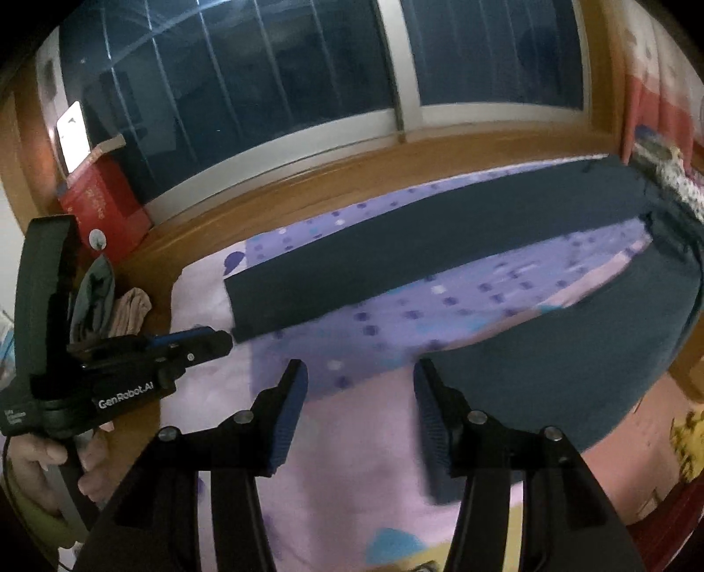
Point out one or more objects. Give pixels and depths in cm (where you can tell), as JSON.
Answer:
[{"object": "dark window", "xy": [264, 89]}, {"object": "lilac dotted bedsheet", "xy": [352, 461], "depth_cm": 16.7}]

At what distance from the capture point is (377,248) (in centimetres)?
32.1

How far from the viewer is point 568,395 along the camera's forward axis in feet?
0.49

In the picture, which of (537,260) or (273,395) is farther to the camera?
(537,260)

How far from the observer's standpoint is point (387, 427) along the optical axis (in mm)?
180

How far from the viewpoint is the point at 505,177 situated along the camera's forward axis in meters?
0.39

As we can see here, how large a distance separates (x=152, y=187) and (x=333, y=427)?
55.3 centimetres

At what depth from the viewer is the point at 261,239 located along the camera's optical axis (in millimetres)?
386

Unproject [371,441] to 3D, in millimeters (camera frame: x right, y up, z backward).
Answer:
(11, -104, -175)

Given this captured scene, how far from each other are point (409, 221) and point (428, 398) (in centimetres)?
28.9

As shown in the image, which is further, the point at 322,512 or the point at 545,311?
the point at 545,311

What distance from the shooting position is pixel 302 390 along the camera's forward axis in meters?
0.11

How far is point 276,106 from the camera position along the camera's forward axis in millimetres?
391

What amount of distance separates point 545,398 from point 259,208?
1.357 ft

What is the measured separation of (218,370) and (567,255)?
41.5 centimetres

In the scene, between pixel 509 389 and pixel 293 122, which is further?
pixel 293 122

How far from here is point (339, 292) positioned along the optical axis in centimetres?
28.6

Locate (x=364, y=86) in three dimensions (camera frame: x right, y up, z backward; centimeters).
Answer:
(1.6, 39.4, -39.7)
